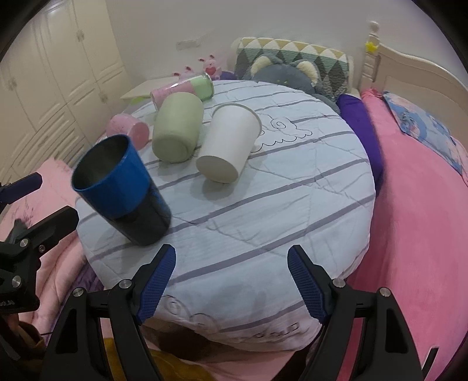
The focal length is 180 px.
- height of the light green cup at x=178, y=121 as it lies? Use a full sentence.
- The light green cup at x=178, y=121 rises 6.8 centimetres from the table.
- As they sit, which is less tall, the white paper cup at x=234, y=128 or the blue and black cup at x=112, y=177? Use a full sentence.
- Of the white paper cup at x=234, y=128 and the blue and black cup at x=112, y=177, the white paper cup is less tall.
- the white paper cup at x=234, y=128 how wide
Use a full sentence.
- For the white paper cup at x=234, y=128, the width is 5.7 centimetres.
